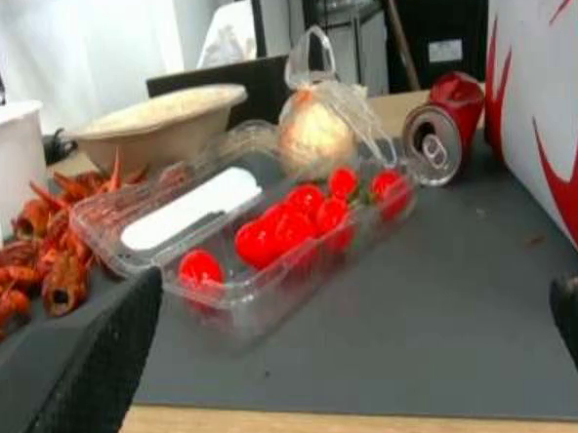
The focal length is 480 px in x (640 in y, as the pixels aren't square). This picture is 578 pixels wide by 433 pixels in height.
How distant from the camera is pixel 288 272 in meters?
0.277

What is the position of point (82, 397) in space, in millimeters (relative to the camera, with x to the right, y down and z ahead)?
(-38, 25, 86)

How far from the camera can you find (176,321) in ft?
1.019

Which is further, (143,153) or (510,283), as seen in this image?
(143,153)

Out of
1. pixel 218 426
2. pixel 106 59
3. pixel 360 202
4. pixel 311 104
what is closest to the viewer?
pixel 218 426

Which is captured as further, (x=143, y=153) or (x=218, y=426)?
(x=143, y=153)

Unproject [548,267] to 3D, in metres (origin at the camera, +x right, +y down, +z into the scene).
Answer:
(0.156, 0.023, 0.275)

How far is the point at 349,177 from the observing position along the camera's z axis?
0.399m

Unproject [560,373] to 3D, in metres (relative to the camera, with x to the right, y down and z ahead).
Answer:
(0.123, 0.053, 0.203)

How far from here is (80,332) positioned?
93mm

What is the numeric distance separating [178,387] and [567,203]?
23.9 centimetres

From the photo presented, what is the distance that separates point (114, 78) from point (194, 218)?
57.3 cm

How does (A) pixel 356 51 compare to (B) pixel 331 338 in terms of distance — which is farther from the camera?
(A) pixel 356 51

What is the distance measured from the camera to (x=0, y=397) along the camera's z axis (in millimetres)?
78

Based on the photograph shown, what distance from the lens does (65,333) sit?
3.67 inches

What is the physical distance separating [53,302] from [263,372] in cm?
18.1

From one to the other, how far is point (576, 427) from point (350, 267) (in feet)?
0.543

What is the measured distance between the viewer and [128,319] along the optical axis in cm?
10.6

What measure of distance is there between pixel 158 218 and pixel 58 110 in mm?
708

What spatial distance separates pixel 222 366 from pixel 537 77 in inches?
9.37

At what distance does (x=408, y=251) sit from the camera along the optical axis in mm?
326

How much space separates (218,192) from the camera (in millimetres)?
418

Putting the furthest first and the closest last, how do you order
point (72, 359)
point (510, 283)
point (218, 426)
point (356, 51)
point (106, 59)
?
point (356, 51)
point (106, 59)
point (510, 283)
point (218, 426)
point (72, 359)
